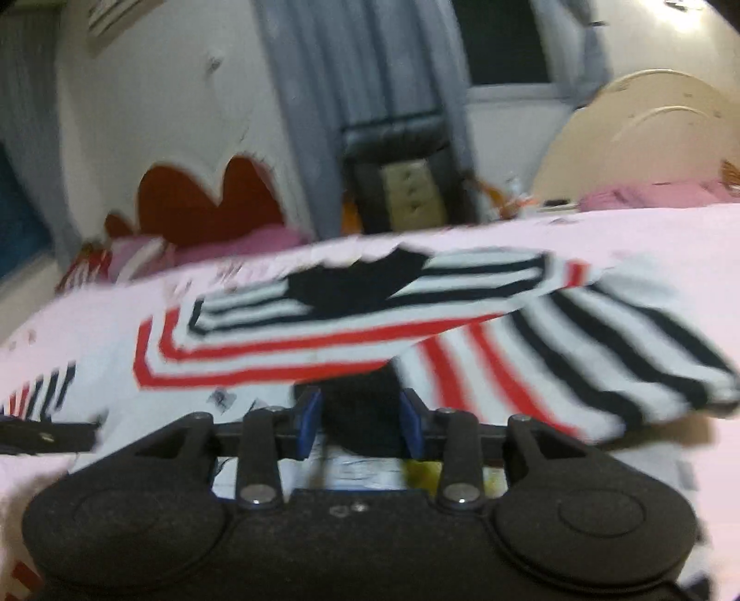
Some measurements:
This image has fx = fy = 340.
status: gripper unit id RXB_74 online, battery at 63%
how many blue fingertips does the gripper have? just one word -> two
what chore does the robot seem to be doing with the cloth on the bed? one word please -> folding
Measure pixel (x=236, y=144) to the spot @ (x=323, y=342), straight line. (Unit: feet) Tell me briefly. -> My estimate is 5.5 ft.
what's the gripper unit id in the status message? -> it's RXB_74
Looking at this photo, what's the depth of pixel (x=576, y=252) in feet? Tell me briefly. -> Estimated at 1.1 ft.
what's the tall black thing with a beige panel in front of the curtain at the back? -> it's a black office chair.
